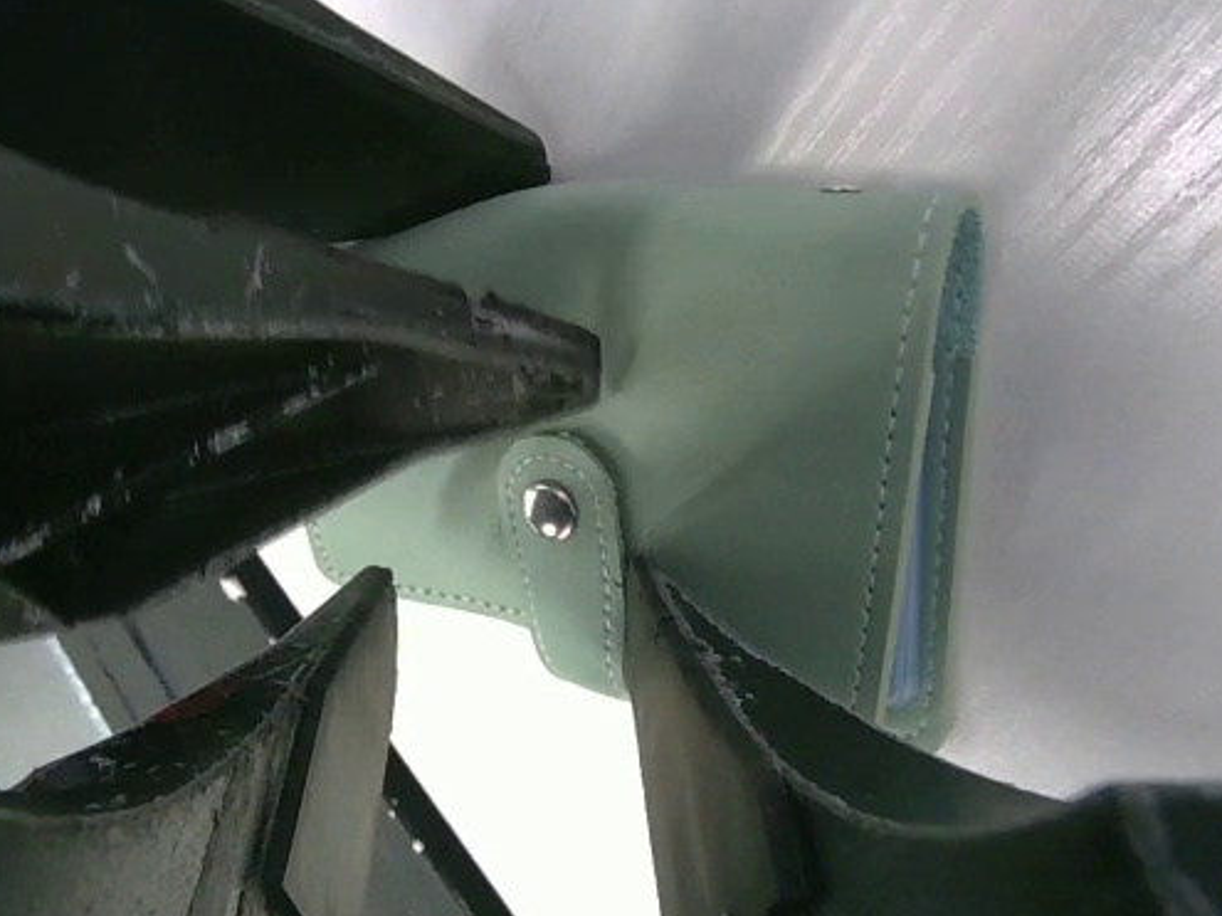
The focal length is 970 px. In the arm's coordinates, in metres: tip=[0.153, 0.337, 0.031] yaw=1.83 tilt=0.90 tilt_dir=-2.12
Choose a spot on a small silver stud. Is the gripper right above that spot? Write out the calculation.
Small silver stud: pixel (549, 502)
Where the gripper would land: (542, 574)
Gap right in the picture: about 0.002 m
Gap up in the picture: about 0.013 m
Picture right, in the arm's axes = (cos(yaw), sin(yaw)) = (cos(1.83), sin(1.83)) = (-0.256, 0.967)
Picture up, in the arm's axes = (-sin(yaw), cos(yaw)) = (-0.967, -0.256)
Move = gap right * picture right + gap up * picture up = 0.002 * (-0.256, 0.967) + 0.013 * (-0.967, -0.256) = (-0.013, -0.001) m
Goal = tip + move = (0.153, 0.337) + (-0.013, -0.001) = (0.140, 0.336) m
Distance to move = sqrt((-0.013)^2 + (-0.001)^2) = 0.013 m
Lined up (within 0.02 m)? 0.013 < 0.02, so yes
